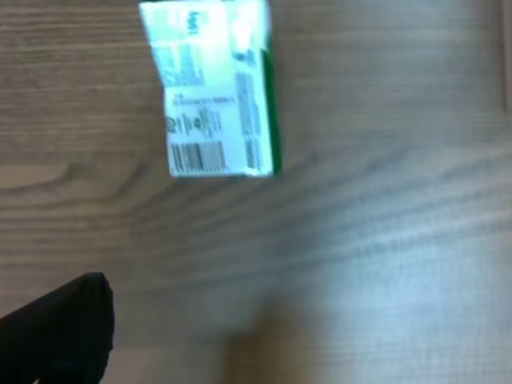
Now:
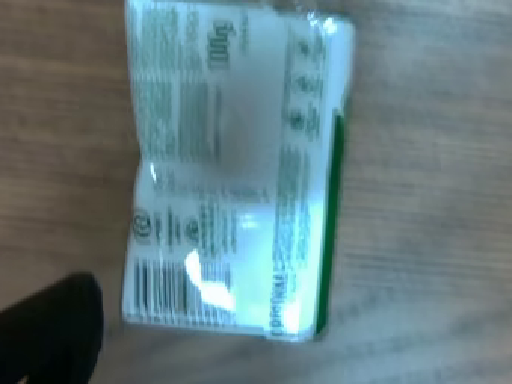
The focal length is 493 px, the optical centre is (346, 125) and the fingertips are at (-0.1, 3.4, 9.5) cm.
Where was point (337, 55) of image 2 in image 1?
[257, 18]
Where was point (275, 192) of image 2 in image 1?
[237, 97]
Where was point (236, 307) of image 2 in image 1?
[228, 161]
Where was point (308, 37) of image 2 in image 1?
[238, 11]
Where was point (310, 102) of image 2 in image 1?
[246, 46]
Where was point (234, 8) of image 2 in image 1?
[197, 1]
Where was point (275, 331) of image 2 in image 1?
[251, 171]
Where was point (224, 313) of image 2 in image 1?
[222, 166]
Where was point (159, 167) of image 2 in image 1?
[174, 92]
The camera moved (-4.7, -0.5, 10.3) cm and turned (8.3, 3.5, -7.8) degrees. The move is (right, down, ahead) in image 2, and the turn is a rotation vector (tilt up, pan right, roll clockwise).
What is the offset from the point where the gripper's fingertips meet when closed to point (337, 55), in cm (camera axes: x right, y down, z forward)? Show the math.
In image 1: (257, 18)
Lens distortion: small
Corrected for the turn = (257, 18) rotated by (-8.3, -3.5, 7.8) degrees = (238, 77)
Shift in x = 238 - 337 = -99 px
Pixels from centre = 238 - 346 = -108 px
Depth = (focal length × move right - pixels from centre × move ahead) / shift = (493 × (-4.7) - (-108) × 10.3) / (-99) = (-2317.1 - (-1112.4)) / (-99) = -1204.7 / (-99) = 12.2 cm
Right of the camera = (x - centre x) × depth / focal length = (337 - 346) × 12.2 / 493 = -0.2 cm
Down from the camera = (y - centre y) × depth / focal length = (55 - 125) × 12.2 / 493 = -1.7 cm
Offset = (right, down, depth) - fingertips = (-0.2, -1.7, 12.2) - (-0.1, 3.4, 9.5) = (-0.1, -5.1, 2.7) cm
Between the fingers? no
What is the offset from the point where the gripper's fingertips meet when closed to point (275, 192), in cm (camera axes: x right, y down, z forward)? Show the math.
In image 1: (237, 97)
Lens distortion: small
Corrected for the turn = (237, 97) rotated by (-8.3, -3.5, 7.8) degrees = (205, 152)
Shift in x = 205 - 275 = -70 px
Pixels from centre = 205 - 346 = -141 px
Depth = (focal length × move right - pixels from centre × move ahead) / shift = (493 × (-4.7) - (-141) × 10.3) / (-70) = (-2317.1 - (-1452.3)) / (-70) = -864.8 / (-70) = 12.4 cm
Right of the camera = (x - centre x) × depth / focal length = (275 - 346) × 12.4 / 493 = -1.8 cm
Down from the camera = (y - centre y) × depth / focal length = (192 - 125) × 12.4 / 493 = 1.7 cm
Offset = (right, down, depth) - fingertips = (-1.8, 1.7, 12.4) - (-0.1, 3.4, 9.5) = (-1.7, -1.7, 2.9) cm
Between the fingers? no
